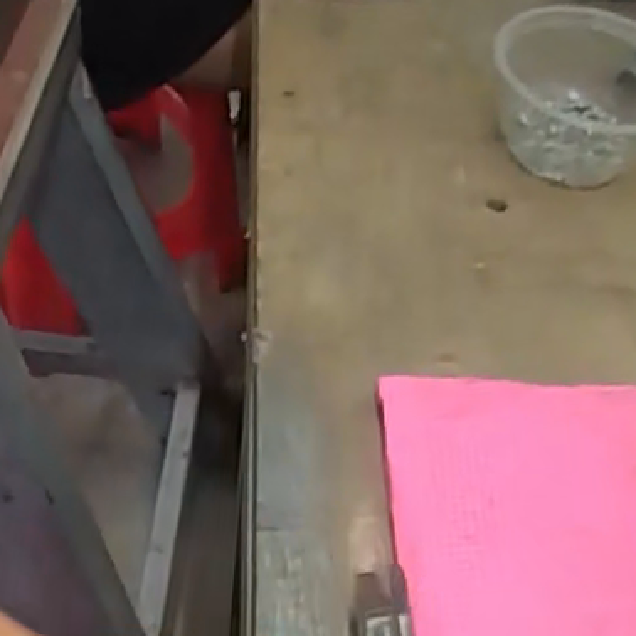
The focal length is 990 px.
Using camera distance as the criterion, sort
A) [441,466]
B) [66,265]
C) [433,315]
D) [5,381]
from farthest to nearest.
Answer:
[66,265], [5,381], [433,315], [441,466]

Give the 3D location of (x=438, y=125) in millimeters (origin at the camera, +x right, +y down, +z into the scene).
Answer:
(73, -118, 602)

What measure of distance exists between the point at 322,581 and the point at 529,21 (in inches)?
13.88

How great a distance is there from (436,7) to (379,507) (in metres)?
0.390

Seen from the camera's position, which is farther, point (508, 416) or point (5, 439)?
point (5, 439)

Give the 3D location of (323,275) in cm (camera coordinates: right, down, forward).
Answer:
(0.3, -2.3, 52.8)

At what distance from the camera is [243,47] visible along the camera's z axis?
93.1cm

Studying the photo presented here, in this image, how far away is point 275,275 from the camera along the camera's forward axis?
1.708 ft

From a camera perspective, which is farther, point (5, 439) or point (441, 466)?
point (5, 439)

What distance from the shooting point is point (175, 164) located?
1521 mm

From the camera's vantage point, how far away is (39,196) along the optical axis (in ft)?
3.000

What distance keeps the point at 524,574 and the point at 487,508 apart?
32mm

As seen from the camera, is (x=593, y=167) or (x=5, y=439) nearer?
(x=593, y=167)

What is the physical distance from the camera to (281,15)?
2.193 feet

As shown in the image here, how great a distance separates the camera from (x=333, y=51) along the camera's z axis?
636mm

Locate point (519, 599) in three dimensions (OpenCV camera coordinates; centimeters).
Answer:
(8.2, 11.4, 40.9)

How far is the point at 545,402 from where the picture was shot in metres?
0.474

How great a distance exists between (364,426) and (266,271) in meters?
0.104

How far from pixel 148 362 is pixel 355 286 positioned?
24.65 inches

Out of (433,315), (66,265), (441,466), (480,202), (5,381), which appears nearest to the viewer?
(441,466)

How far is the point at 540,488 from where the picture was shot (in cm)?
44.4

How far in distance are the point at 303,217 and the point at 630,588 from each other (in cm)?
25.3

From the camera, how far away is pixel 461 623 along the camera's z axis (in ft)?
1.317
